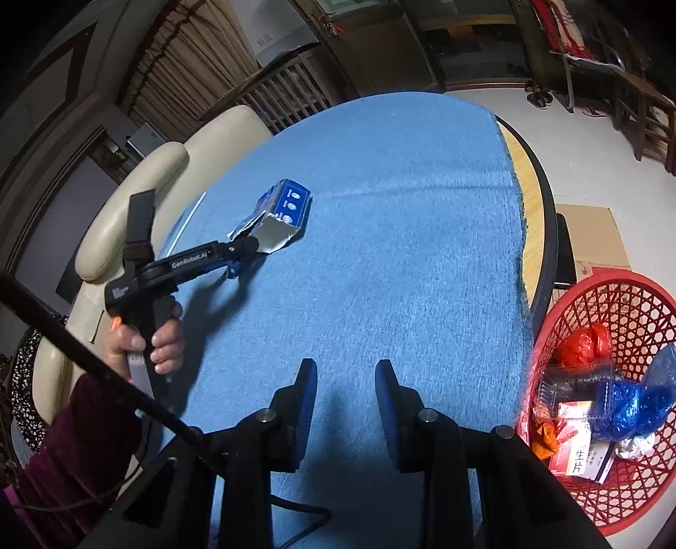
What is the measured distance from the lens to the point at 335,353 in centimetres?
19.8

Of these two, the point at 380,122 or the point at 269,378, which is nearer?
the point at 269,378

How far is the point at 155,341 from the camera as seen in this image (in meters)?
0.204

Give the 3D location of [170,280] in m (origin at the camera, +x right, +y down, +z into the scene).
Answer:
(-0.151, -0.015, 0.193)

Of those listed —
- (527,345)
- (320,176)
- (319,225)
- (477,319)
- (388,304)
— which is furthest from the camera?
(320,176)

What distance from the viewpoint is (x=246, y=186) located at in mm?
519

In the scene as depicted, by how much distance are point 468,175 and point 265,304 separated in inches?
9.98

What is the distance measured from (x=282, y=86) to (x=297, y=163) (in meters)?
1.967

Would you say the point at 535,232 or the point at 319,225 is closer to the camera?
the point at 535,232

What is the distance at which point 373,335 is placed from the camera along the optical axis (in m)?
0.191

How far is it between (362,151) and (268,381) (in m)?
0.340

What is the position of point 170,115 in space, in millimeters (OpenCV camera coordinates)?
(-2645, -2809, 2587)

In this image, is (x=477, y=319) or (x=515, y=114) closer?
(x=477, y=319)

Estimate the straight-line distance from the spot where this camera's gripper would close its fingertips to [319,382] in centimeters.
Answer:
7.0

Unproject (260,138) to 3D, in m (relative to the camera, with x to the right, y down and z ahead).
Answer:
(-0.346, -0.674, 0.913)

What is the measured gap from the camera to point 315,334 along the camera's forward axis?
0.217 metres

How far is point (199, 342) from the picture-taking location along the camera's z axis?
0.299 metres

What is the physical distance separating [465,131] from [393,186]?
13.9 cm

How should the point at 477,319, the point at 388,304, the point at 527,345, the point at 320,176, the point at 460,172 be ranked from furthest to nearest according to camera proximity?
the point at 320,176, the point at 460,172, the point at 388,304, the point at 477,319, the point at 527,345

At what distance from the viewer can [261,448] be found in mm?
63

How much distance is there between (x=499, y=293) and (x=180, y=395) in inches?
14.03

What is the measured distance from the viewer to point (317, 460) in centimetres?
15.7

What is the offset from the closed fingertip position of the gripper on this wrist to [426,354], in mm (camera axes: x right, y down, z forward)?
(55, 1, 34)

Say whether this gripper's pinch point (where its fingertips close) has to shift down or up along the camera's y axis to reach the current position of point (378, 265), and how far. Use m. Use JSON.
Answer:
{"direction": "up", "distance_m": 0.064}

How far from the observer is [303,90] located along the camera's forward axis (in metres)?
1.631

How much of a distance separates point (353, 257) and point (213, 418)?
21.8cm

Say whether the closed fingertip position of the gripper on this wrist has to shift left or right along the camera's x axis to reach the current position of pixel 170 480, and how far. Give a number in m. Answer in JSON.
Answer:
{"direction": "left", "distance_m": 0.051}
